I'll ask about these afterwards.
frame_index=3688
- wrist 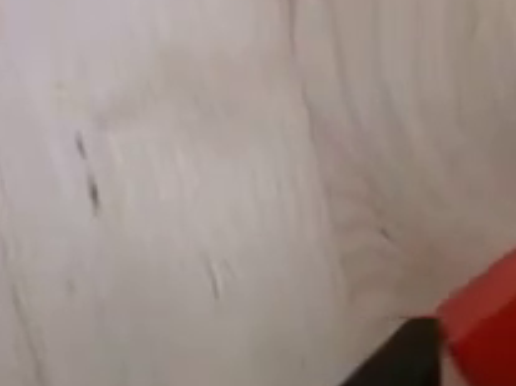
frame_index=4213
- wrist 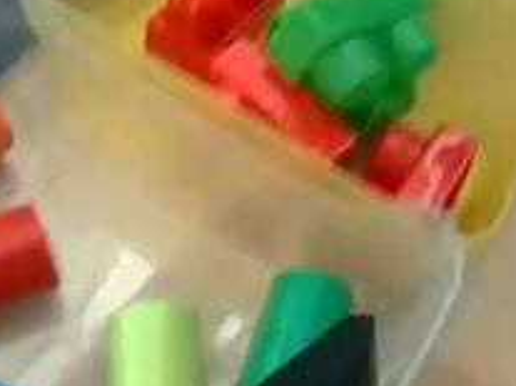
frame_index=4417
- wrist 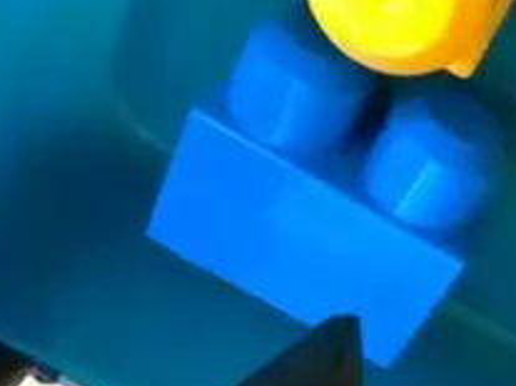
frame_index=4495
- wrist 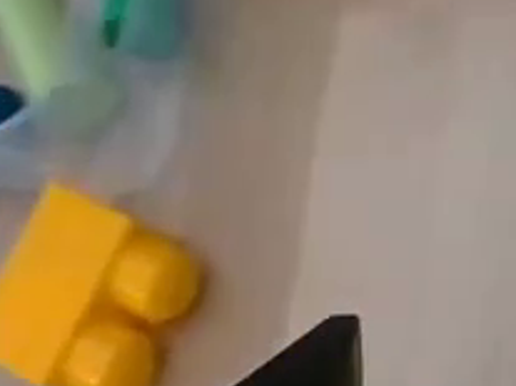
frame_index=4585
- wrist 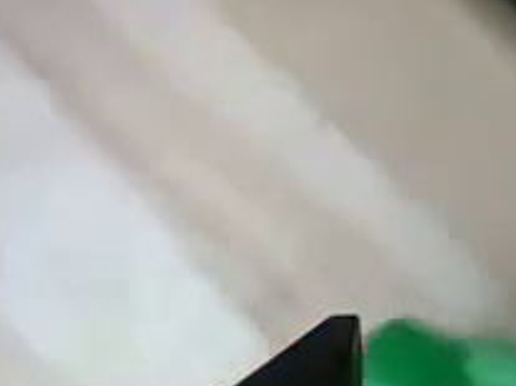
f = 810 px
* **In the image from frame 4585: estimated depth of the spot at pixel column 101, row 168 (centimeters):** 21.3
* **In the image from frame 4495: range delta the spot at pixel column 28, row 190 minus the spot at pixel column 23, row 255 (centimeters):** 4.7
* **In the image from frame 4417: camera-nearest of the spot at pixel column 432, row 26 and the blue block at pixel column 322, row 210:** spot at pixel column 432, row 26
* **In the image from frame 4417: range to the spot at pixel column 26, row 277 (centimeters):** 19.1
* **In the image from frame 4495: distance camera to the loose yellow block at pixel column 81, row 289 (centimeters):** 28.4
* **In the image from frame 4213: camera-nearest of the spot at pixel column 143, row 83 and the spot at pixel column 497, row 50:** spot at pixel column 143, row 83
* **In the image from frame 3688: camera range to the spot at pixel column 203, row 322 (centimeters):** 12.7
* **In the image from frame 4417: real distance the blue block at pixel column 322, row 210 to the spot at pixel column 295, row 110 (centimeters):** 2.1
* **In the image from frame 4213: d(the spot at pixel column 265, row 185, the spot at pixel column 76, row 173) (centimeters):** 7.9
